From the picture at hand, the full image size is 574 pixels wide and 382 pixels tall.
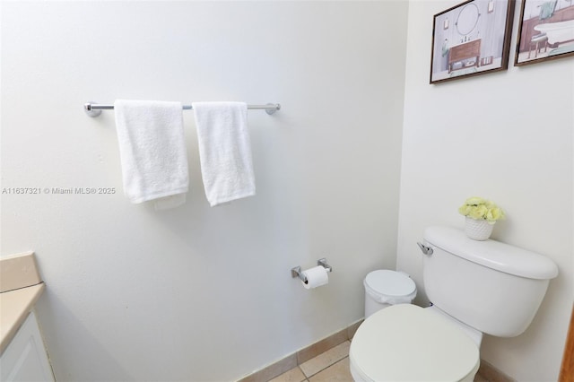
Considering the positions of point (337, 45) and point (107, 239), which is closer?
point (107, 239)

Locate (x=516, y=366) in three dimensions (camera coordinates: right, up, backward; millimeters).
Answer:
(1051, -804, -1224)

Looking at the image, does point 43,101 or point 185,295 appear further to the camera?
point 185,295

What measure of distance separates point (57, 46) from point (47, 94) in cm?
15

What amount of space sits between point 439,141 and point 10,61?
1.68 metres

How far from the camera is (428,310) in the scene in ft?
3.94

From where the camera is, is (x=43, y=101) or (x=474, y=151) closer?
(x=43, y=101)

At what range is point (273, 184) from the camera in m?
1.20

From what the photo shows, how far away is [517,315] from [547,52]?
97 cm

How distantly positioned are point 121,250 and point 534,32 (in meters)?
1.70

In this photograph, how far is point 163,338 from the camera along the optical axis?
1101 mm

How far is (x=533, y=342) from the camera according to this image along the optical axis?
115 cm

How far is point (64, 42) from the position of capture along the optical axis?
2.60 ft

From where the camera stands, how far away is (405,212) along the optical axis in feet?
5.26

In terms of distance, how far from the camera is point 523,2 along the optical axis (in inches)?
39.0

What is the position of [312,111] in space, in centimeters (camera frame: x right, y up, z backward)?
(12, 37, -123)

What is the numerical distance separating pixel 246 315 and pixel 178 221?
577mm

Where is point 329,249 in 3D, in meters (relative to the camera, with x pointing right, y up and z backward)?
(0.23, -0.32, -1.44)

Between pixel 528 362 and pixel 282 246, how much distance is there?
3.93 ft

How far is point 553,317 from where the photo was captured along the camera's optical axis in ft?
3.53

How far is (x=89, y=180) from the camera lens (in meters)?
0.88

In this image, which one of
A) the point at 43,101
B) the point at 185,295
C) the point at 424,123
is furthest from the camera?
the point at 424,123

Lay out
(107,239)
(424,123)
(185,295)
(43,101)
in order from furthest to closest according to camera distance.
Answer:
(424,123)
(185,295)
(107,239)
(43,101)
